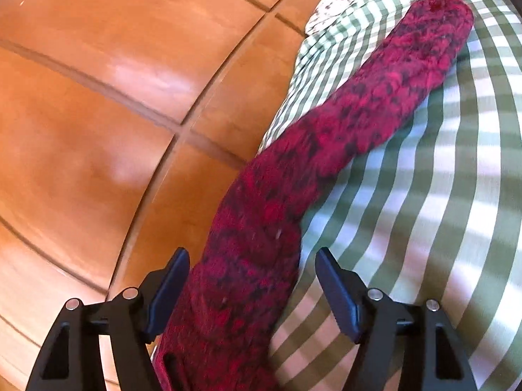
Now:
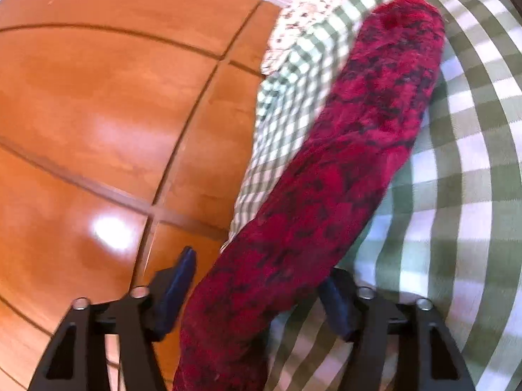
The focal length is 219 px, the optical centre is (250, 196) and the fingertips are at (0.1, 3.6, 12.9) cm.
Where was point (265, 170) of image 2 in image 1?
[305, 102]
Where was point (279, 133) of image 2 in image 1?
[322, 76]
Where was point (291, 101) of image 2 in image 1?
[336, 53]
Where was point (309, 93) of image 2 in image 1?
[355, 49]
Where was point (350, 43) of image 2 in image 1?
[398, 18]
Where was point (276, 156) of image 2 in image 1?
[317, 92]
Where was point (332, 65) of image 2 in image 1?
[379, 32]
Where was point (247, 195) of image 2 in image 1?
[282, 123]
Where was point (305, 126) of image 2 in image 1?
[349, 71]
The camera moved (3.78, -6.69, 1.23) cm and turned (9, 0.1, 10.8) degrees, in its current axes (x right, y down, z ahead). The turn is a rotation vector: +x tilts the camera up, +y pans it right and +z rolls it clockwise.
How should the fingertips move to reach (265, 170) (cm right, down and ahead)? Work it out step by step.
Same point in image 1: (305, 102)
Lens distortion: too large to triangulate
Depth ~ 32.4 cm
Right of the camera = (x - centre x) * depth / focal length = (265 - 250) * 32.4 / 219 = 2.2 cm
Down from the camera = (y - centre y) * depth / focal length = (170 - 196) * 32.4 / 219 = -3.8 cm
Offset = (right, down, depth) - fingertips = (2.2, -3.8, 32.4) - (0.1, 3.6, 12.9) = (2.1, -7.4, 19.5) cm
Would closing now pinch that exact spot? no
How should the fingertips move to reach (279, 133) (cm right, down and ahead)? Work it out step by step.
Same point in image 1: (322, 76)
Lens distortion: too large to triangulate
Depth ~ 31.8 cm
Right of the camera ~ 4.4 cm
Down from the camera ~ -9.6 cm
Offset = (right, down, depth) - fingertips = (4.4, -9.6, 31.8) - (0.1, 3.6, 12.9) = (4.3, -13.2, 18.9) cm
Would closing now pinch that exact spot? no
